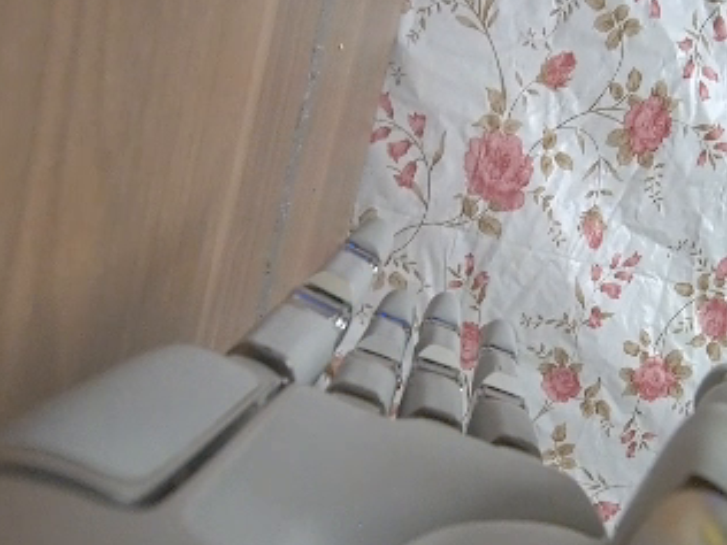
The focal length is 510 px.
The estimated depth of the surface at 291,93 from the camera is 284 mm.
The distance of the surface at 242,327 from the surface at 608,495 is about 527 mm.
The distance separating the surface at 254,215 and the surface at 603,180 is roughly 432 mm.
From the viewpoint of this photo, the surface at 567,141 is 550 mm away.
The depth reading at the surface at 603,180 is 550 mm.
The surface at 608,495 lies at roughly 592 mm from the camera.
